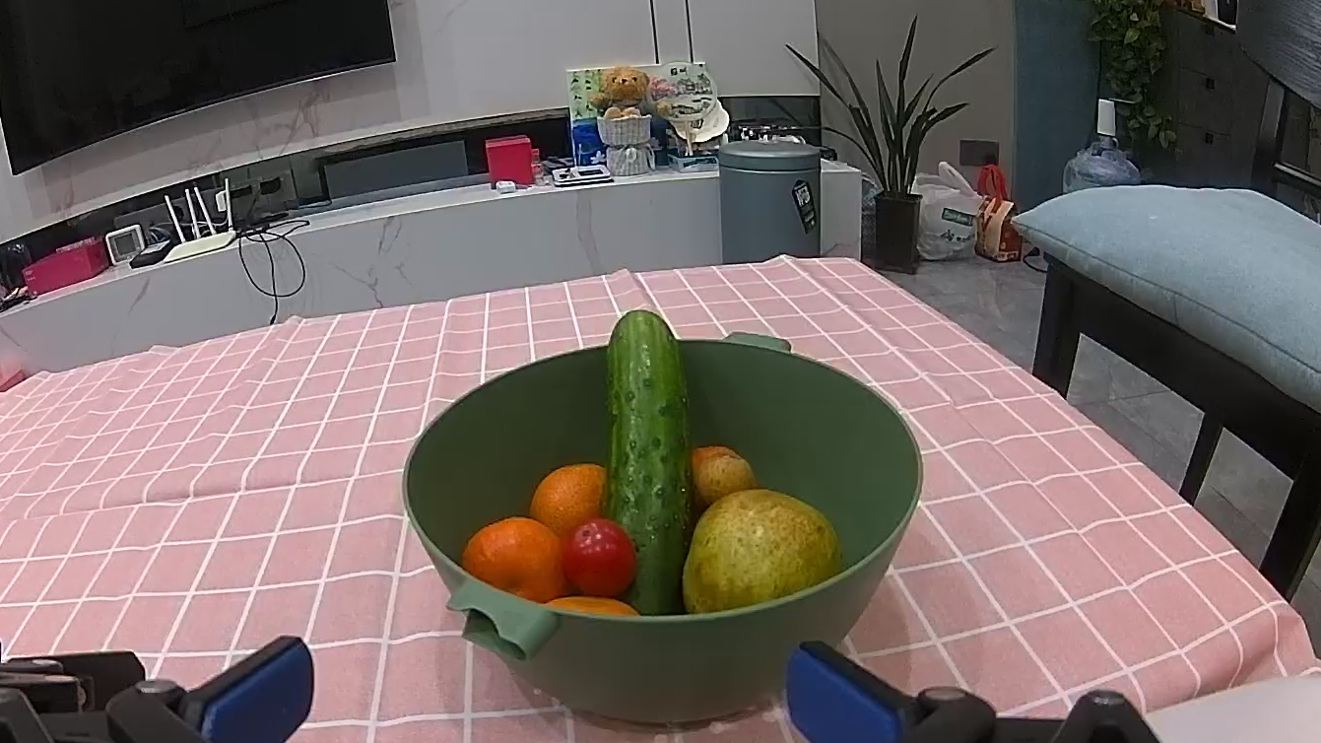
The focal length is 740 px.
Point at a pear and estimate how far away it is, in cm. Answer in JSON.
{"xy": [759, 550], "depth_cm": 24.6}
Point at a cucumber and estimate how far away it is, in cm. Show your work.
Pixel: (645, 454)
Edge pixels: (607, 462), (692, 462)
Apparent size = 692 - 607 = 85 px
Physical size: about 3.5 cm
Distance = focal length * physical size / apparent size = 740 * 3.5 / 85 = 30.5 cm
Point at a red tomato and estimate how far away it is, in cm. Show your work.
Pixel: (598, 559)
Edge pixels: (561, 557), (635, 557)
Apparent size = 635 - 561 = 74 px
Physical size: about 2.6 cm
Distance = focal length * physical size / apparent size = 740 * 2.6 / 74 = 26.0 cm
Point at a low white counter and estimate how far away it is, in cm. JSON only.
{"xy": [416, 237], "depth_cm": 174.1}
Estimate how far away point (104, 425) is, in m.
0.57
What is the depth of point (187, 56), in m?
1.55
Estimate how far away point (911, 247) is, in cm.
188.5
